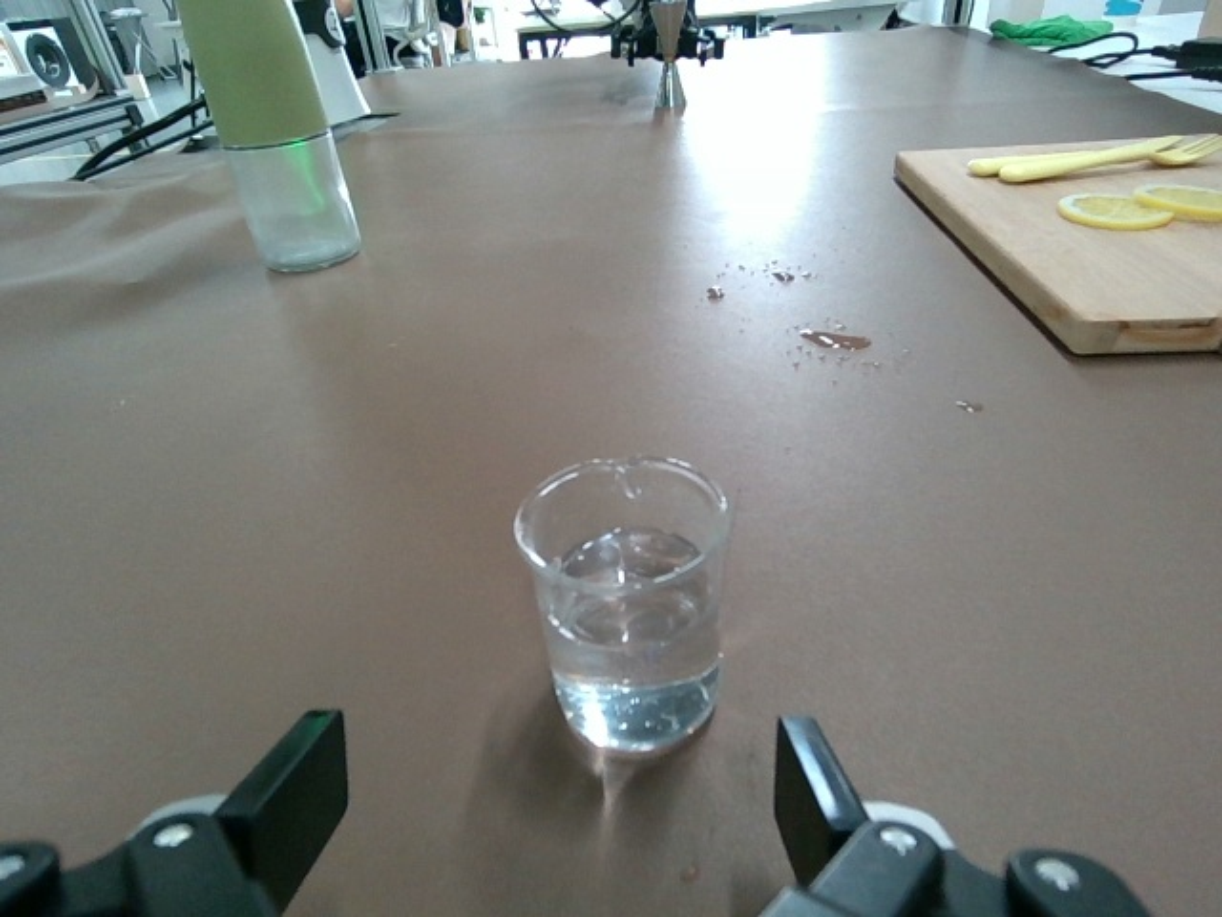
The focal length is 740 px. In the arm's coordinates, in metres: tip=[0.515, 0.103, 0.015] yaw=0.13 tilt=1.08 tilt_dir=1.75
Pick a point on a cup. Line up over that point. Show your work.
Cup: at (621, 535)
Where the gripper would land: (580, 790)
Offset right in the image ≈ 0.013 m
Offset up in the image ≈ 0.057 m
Image right, in the arm's axes = (cos(yaw), sin(yaw)) = (cos(0.13), sin(0.13)) = (0.992, 0.130)
Image up, in the arm's axes = (-sin(yaw), cos(yaw)) = (-0.130, 0.992)
Move = offset right × image right + offset up × image up = 0.013 × (0.992, 0.130) + 0.057 × (-0.130, 0.992) = (0.005, 0.058) m
Target = tip + move = (0.515, 0.103) + (0.005, 0.058) = (0.520, 0.161) m
Distance to move = √(0.005² + 0.058²) = 0.058 m
Already lined up (within 0.02 m)? 0.058 ≥ 0.02, so no
